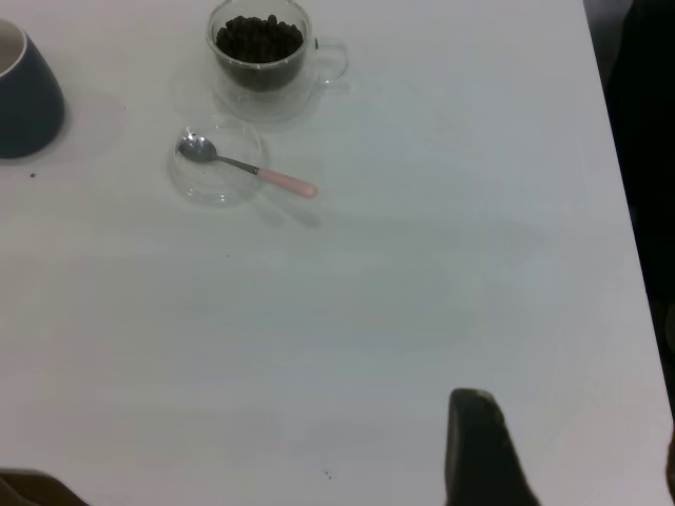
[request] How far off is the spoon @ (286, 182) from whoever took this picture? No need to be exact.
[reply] Depth: 54 centimeters.
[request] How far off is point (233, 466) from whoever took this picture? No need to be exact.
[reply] Depth: 44 centimeters.
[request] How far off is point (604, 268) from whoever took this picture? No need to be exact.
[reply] Depth: 52 centimeters.
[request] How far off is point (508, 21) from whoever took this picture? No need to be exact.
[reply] Depth: 65 centimeters.
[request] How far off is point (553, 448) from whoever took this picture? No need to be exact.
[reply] Depth: 45 centimeters.
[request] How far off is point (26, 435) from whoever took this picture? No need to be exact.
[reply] Depth: 44 centimeters.
